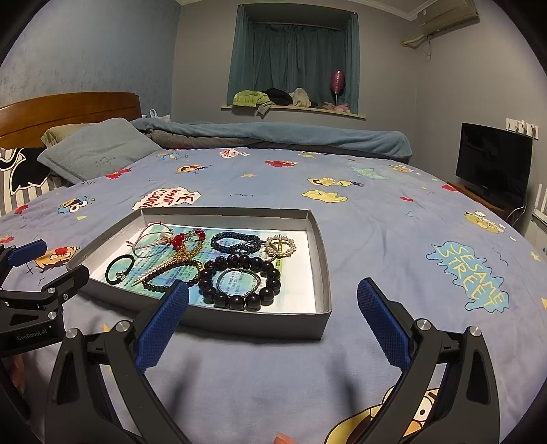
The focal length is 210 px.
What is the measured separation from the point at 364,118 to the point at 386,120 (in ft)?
0.95

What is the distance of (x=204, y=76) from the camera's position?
6.266 feet

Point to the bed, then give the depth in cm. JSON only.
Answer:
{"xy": [376, 222], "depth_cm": 34.1}

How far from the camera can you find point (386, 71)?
1.68m

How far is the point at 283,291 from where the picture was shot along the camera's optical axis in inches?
7.98

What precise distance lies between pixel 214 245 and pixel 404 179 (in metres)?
0.72

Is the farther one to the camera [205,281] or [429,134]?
[429,134]

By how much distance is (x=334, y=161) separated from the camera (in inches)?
34.50

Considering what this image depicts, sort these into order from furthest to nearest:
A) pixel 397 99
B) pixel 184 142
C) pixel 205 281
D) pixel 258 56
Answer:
pixel 258 56 > pixel 397 99 > pixel 184 142 > pixel 205 281

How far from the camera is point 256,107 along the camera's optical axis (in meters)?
2.07

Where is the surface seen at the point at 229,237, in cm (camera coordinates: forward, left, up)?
(30.0, 5.9, -2.1)

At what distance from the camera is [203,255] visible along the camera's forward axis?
260mm

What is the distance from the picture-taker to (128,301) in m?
0.15

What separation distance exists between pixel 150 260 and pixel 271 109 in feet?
7.44

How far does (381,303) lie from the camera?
3.18 inches

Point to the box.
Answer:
[321,273]

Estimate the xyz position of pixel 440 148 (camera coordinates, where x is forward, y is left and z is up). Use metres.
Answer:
(1.417, -1.618, 0.720)

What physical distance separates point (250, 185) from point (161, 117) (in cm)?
196.5

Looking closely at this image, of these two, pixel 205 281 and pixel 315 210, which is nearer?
pixel 205 281
